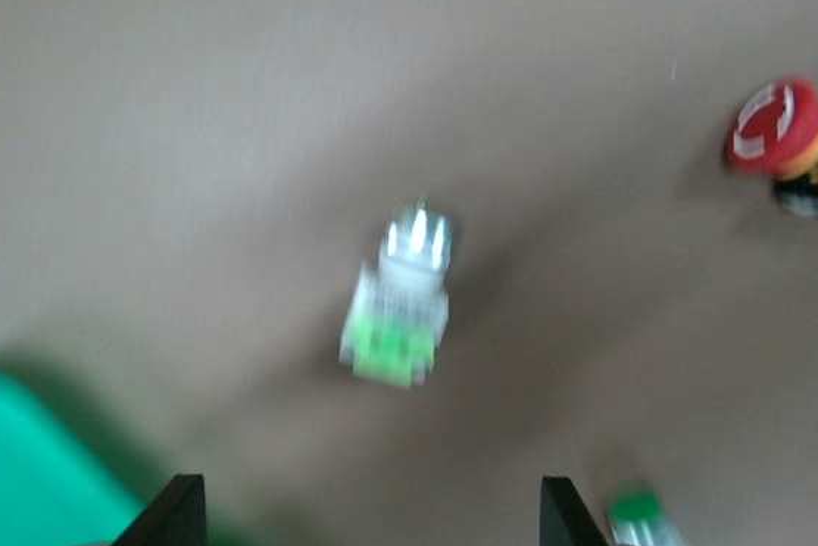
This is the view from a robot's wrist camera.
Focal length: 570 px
**How far should the end effector advance along its axis to be level with the green tray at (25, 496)? Reply in plain English.**
The green tray is 97 mm ahead.

**Is it an upward or downward move in the gripper's image to point at the green tray? Reply in plain English.**
That's a move down.

